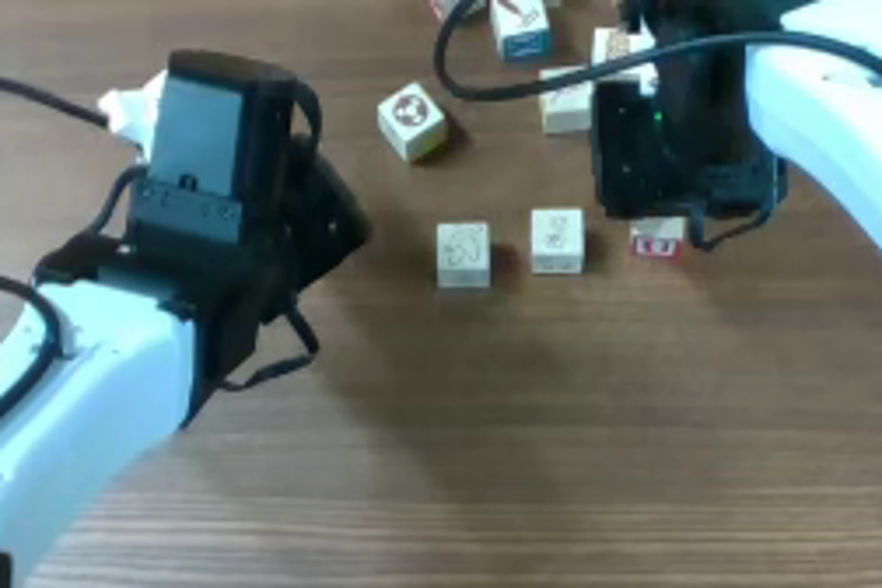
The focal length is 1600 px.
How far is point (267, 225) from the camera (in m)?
0.759
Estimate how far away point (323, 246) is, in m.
0.808
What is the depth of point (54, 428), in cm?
53.6
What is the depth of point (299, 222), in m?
0.797
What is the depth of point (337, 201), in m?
0.800
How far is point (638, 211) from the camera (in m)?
0.844
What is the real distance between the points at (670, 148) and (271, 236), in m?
0.204
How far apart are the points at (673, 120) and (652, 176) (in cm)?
4.7
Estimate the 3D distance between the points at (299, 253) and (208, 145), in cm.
12.2
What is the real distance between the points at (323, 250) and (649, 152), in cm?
17.5
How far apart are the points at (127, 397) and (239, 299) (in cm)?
8.5
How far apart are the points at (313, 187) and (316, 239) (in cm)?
2.7
